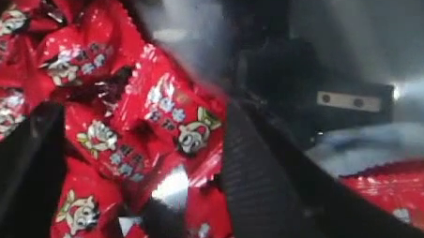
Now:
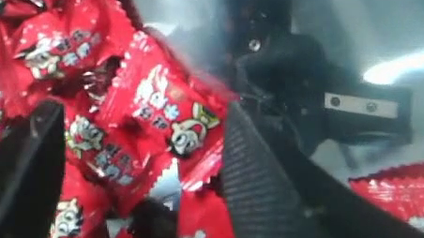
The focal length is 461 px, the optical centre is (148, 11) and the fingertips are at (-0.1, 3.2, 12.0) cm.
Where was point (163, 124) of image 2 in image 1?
[171, 125]
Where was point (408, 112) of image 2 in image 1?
[390, 106]
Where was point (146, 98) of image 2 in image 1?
[156, 102]
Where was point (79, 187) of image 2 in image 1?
[94, 185]
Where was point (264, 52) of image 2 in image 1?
[261, 58]
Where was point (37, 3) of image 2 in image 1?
[57, 19]
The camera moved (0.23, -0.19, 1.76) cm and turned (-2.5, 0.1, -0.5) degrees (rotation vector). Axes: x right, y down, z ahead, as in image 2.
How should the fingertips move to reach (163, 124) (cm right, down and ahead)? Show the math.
In image 1: (171, 125)
Lens distortion: small
With the camera's turn undone = (171, 125) rotated by (2.5, -0.1, 0.5) degrees = (169, 104)
Disparity in y = 104 - 124 = -20 px
Pixels from centre = 104 - 11 = 93 px
Depth = (focal length × move down - pixels from centre × move ahead) / disparity = (461 × (-0.19) - 93 × 1.76) / (-20) = (-87.59 - 163.68) / (-20) = -251.27 / (-20) = 12.6 cm
Right of the camera = (x - centre x) × depth / focal length = (163 - 148) × 12.6 / 461 = 0.4 cm
Down from the camera = (y - centre y) × depth / focal length = (124 - 11) × 12.6 / 461 = 3.1 cm
From the fingertips = (right, down, depth) - fingertips = (0.4, 3.1, 12.6) - (-0.1, 3.2, 12.0) = (0.5, -0.1, 0.6) cm
Between the fingers? maybe
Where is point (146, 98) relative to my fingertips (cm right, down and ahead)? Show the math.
In image 1: (156, 102)
Lens distortion: small
With the camera's turn undone = (156, 102) rotated by (2.5, -0.1, 0.5) degrees = (154, 81)
Disparity in y = 81 - 98 = -17 px
Pixels from centre = 81 - 11 = 70 px
Depth = (focal length × move down - pixels from centre × move ahead) / disparity = (461 × (-0.19) - 70 × 1.76) / (-17) = (-87.59 - 123.2) / (-17) = -210.79 / (-17) = 12.4 cm
Right of the camera = (x - centre x) × depth / focal length = (146 - 148) × 12.4 / 461 = -0.1 cm
Down from the camera = (y - centre y) × depth / focal length = (98 - 11) × 12.4 / 461 = 2.3 cm
From the fingertips = (right, down, depth) - fingertips = (-0.1, 2.3, 12.4) - (-0.1, 3.2, 12.0) = (0.0, -0.9, 0.4) cm
Between the fingers? maybe
